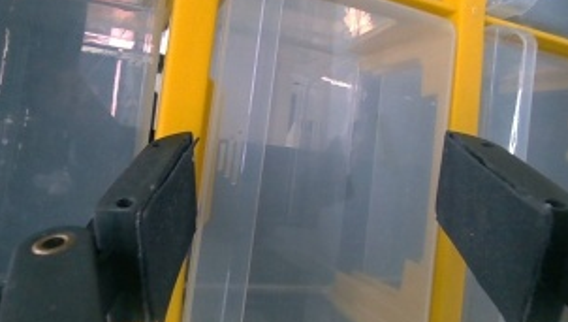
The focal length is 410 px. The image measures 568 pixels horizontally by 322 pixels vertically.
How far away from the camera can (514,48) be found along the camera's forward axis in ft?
0.47

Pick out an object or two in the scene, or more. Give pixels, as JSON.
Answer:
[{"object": "transparent drawer", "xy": [328, 185]}]

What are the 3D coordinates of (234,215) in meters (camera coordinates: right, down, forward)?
(-0.014, 0.015, 0.113)

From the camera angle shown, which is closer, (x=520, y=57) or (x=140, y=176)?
(x=140, y=176)

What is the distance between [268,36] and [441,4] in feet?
0.22

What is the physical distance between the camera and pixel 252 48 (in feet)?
0.38

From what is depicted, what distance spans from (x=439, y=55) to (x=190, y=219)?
106mm

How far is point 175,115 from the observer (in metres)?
0.11

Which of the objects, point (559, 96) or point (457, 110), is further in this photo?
point (559, 96)

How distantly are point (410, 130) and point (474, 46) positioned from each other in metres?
0.04

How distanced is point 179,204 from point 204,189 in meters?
0.03

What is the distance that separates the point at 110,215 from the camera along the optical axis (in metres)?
0.06

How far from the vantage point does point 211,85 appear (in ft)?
0.37

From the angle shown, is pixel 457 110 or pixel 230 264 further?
pixel 457 110

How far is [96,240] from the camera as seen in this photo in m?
0.06

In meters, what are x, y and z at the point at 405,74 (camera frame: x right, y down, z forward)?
(0.043, -0.031, 0.145)

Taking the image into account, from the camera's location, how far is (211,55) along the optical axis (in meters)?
0.11

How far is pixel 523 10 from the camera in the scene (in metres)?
0.15
